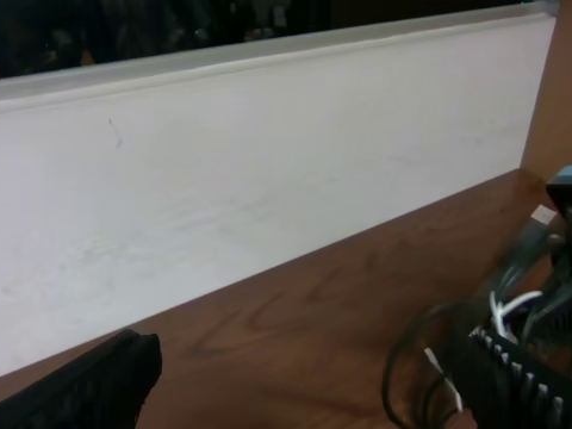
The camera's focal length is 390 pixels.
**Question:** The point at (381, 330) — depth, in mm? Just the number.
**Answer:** 579

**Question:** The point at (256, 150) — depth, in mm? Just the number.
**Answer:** 591

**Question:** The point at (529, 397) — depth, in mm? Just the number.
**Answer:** 70

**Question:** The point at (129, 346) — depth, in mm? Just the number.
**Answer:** 93

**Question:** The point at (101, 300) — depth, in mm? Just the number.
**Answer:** 588

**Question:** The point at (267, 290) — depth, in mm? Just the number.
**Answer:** 670

